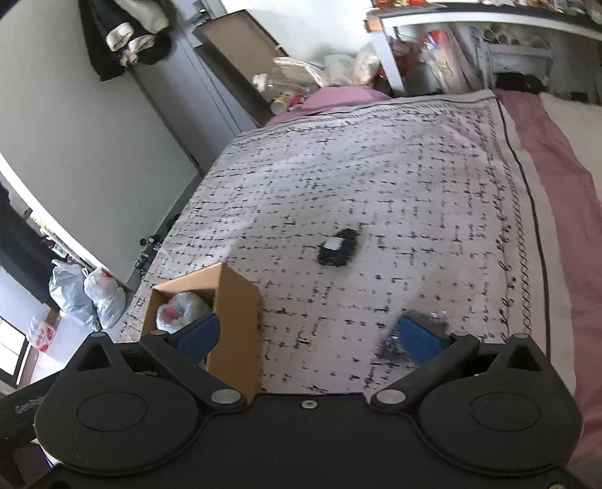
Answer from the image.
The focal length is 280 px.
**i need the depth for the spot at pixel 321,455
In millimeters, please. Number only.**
40

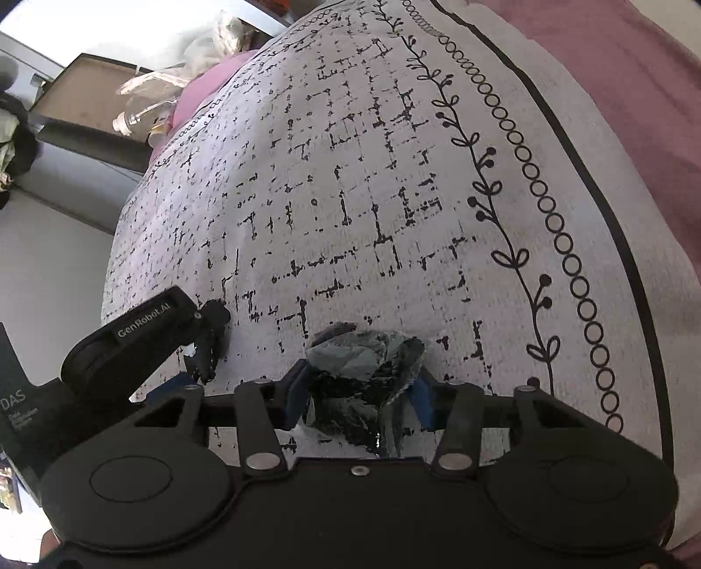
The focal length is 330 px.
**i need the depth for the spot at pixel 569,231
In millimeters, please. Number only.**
131

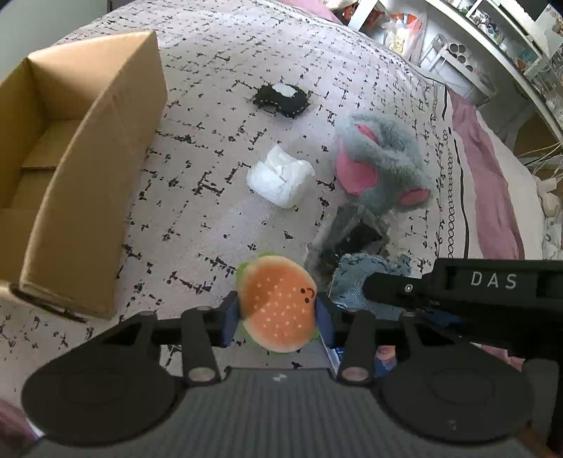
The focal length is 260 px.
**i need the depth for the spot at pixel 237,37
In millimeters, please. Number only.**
323

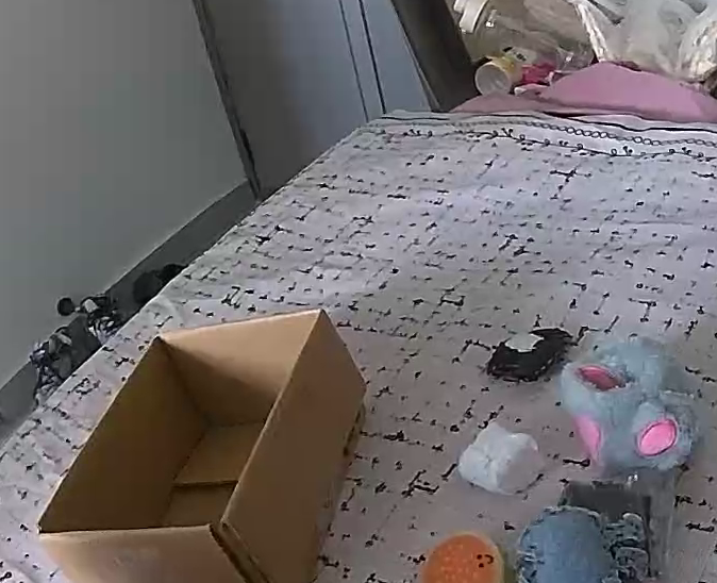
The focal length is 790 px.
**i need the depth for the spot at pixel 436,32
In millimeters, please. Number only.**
1154

